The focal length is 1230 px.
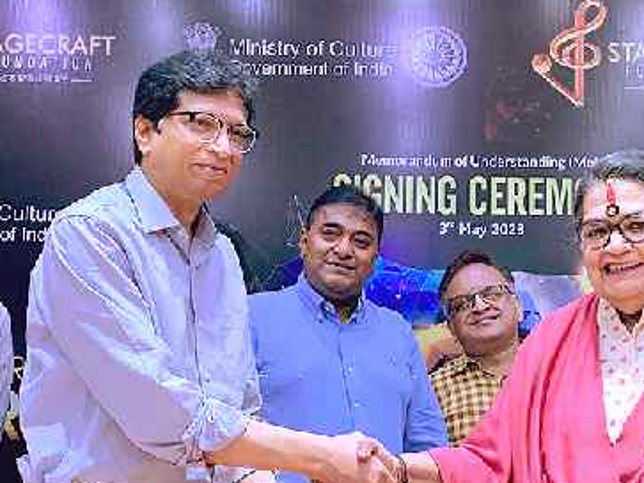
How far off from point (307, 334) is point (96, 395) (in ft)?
4.96

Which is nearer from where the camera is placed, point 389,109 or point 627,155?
point 627,155

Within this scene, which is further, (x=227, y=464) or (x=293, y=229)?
(x=293, y=229)

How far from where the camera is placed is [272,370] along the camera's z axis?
144 inches

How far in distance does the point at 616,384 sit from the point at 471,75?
1710mm

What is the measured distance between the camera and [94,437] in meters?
2.25

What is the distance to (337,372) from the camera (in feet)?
12.0

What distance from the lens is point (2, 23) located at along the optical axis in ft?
13.0

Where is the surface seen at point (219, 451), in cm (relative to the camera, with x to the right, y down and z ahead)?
(-19, 38, 223)

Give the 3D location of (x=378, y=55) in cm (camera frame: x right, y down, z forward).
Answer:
(18, -58, 388)

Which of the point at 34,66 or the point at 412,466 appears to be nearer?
the point at 412,466

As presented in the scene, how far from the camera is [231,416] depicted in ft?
7.35

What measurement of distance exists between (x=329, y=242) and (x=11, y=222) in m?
0.99

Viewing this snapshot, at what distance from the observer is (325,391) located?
364cm

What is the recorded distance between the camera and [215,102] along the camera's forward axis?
8.07 feet

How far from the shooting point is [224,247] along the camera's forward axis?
2567 mm

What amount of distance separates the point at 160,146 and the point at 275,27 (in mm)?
1543

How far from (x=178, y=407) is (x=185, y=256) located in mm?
383

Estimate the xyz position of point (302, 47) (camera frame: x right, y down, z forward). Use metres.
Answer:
(-0.06, -0.61, 3.89)

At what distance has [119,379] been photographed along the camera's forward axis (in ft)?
7.16

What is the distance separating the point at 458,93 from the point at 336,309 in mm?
785
